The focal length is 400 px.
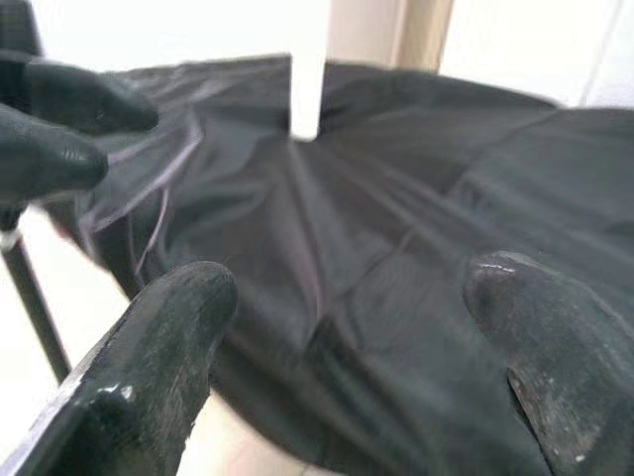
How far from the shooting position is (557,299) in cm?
7.3

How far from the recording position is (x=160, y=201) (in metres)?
0.275

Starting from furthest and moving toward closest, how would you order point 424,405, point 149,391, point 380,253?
point 380,253 > point 424,405 > point 149,391

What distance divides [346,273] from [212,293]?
14.3 centimetres

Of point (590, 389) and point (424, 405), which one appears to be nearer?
point (590, 389)

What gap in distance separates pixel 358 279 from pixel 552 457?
0.153 meters

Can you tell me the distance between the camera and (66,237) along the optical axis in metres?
0.307

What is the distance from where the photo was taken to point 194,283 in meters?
0.084

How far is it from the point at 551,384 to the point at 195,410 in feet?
0.206

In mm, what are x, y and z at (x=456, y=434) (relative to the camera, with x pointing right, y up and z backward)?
(57, -83, -162)

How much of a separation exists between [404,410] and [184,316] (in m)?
0.133

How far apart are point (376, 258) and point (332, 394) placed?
0.259ft

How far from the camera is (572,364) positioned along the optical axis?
0.213 feet

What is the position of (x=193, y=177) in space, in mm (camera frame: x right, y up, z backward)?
(-91, 40, -297)

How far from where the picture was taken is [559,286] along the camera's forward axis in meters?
0.076

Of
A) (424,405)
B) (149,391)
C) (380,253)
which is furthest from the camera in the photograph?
(380,253)

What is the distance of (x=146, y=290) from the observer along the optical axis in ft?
0.264

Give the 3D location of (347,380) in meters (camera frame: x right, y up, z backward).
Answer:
(0.014, -0.069, -0.186)

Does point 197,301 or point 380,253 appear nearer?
point 197,301

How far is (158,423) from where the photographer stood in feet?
0.201

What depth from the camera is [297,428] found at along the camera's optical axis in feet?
0.718
